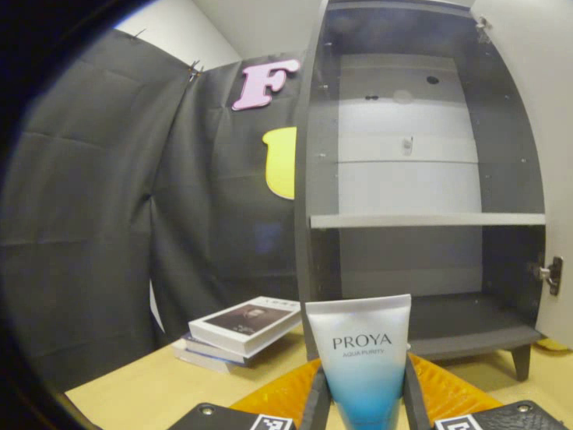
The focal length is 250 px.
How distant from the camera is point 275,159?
0.963m

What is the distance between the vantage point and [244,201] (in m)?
0.973

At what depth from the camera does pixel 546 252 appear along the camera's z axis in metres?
0.211

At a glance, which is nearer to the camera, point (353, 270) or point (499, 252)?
point (499, 252)

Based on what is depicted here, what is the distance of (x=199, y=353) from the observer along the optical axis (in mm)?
500

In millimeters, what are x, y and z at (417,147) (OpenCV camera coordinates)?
(335, -217, 578)

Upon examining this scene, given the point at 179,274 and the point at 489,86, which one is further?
the point at 179,274

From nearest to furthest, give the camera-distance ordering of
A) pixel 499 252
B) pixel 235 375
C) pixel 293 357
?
1. pixel 499 252
2. pixel 235 375
3. pixel 293 357

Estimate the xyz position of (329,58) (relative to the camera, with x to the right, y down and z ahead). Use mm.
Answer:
(65, -450, 506)

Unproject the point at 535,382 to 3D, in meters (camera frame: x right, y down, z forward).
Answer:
(0.427, 0.358, 0.171)

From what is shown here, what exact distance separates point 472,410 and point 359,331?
0.224 feet

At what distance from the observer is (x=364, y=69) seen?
26.09 inches

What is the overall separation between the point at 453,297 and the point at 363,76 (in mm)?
788

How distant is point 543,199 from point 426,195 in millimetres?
331

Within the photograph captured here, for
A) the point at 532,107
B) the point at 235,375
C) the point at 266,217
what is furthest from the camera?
the point at 266,217

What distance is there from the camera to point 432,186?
554mm

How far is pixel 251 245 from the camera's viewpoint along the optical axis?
943mm

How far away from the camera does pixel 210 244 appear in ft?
3.249

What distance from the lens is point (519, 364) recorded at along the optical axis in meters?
0.208

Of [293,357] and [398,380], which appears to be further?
[293,357]

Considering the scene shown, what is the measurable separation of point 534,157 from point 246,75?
1.286m

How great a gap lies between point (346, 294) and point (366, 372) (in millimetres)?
533

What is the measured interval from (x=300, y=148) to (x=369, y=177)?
0.330 m
